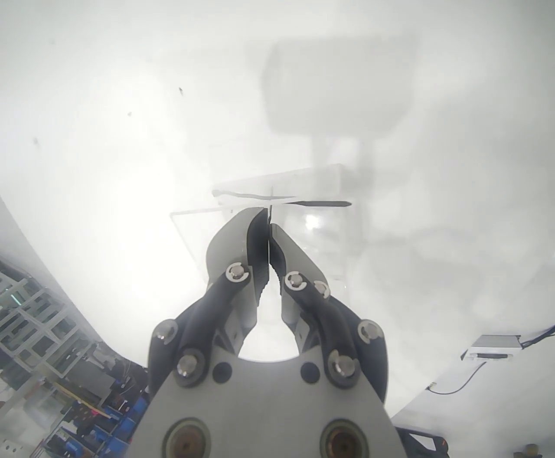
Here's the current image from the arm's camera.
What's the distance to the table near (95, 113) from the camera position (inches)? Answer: 5.9 inches.
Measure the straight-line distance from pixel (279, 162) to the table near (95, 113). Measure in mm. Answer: 150 millimeters.
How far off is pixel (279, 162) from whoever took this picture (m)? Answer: 0.128 meters.
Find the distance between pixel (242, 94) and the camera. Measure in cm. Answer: 11.4 centimeters.
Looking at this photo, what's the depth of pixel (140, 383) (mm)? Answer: 2956 millimeters.
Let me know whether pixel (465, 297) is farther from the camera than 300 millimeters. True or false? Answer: False.
